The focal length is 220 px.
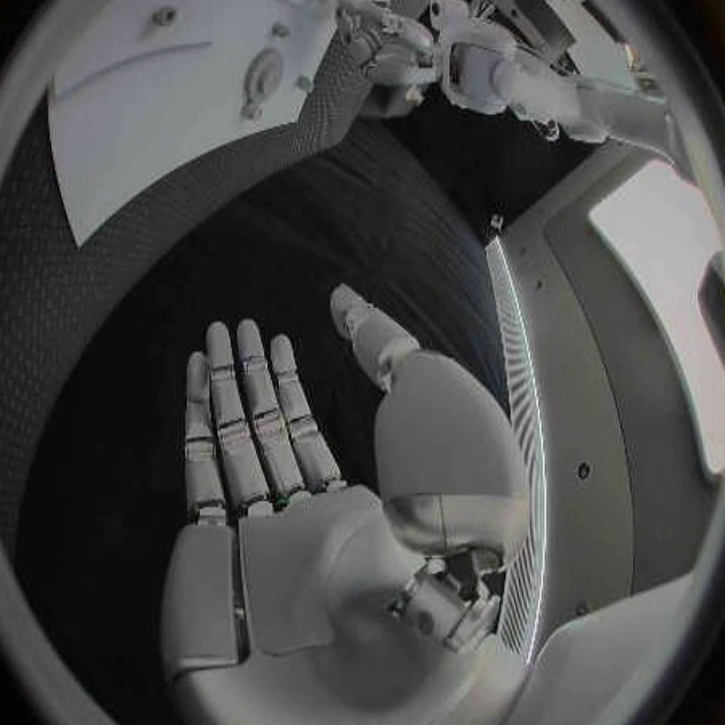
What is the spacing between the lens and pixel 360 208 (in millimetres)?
1056

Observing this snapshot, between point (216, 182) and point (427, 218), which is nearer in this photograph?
point (216, 182)

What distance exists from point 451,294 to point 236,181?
4.496 feet

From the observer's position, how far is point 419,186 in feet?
5.469

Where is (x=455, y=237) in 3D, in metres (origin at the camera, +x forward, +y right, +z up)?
(1.753, 0.851, 0.905)

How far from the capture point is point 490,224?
2260 mm

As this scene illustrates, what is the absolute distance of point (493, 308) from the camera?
1829mm

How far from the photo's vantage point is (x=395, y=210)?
4.143 ft

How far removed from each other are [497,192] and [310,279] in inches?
99.51

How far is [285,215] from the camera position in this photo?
766 mm

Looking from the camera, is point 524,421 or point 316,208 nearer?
point 316,208

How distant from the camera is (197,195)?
20.9 centimetres

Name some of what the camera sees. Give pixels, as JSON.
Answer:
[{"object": "empty palm", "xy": [298, 575]}]

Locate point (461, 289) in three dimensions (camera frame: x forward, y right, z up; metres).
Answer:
(1.489, 0.740, 0.436)

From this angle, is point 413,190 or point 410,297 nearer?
point 410,297

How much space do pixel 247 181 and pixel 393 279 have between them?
0.820m

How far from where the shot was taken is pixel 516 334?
5.463 ft

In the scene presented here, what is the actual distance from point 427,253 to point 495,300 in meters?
1.128
